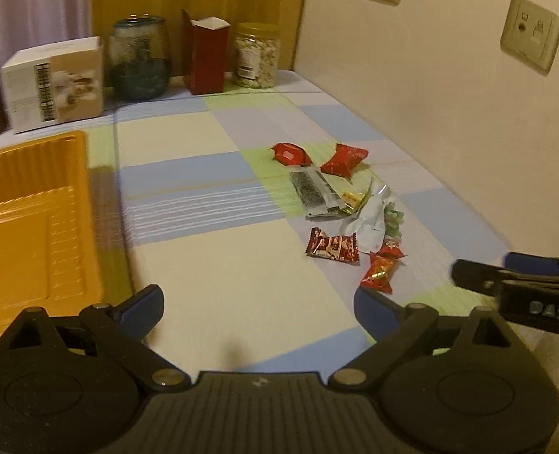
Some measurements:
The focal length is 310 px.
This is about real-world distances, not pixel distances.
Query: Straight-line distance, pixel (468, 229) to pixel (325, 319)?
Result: 27.0 centimeters
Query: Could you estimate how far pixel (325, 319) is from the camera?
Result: 26.1 centimeters
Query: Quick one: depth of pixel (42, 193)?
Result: 30.8 centimeters
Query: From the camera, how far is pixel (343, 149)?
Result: 42.1 centimeters
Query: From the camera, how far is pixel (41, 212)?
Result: 28.6 centimeters
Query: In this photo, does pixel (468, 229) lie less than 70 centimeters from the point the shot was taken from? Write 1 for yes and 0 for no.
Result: 1
